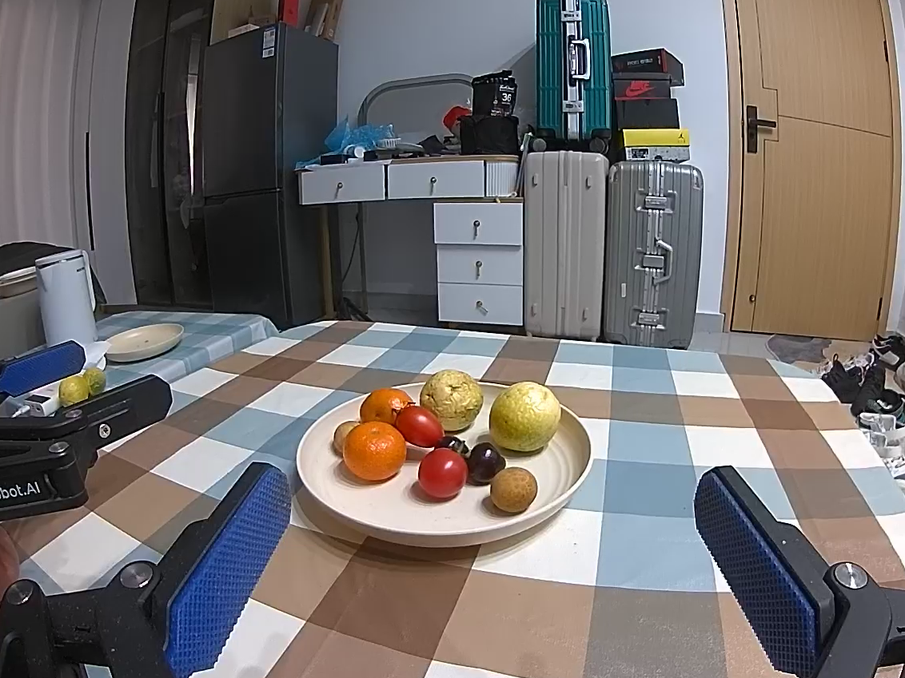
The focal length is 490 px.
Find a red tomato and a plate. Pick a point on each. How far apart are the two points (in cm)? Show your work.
Red tomato: pixel (440, 473), depth ≈ 28.8 cm
Plate: pixel (392, 509), depth ≈ 28.5 cm
Difference in the image plane ≈ 3.9 cm
Depth difference = 28.8 − 28.5 = 0.3 cm
Total distance = √(difference in the image plane² + depth difference²) = √(3.9² + 0.3²) = 3.9 cm
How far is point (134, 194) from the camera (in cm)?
226.5
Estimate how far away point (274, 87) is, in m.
1.79
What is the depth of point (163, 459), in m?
0.32
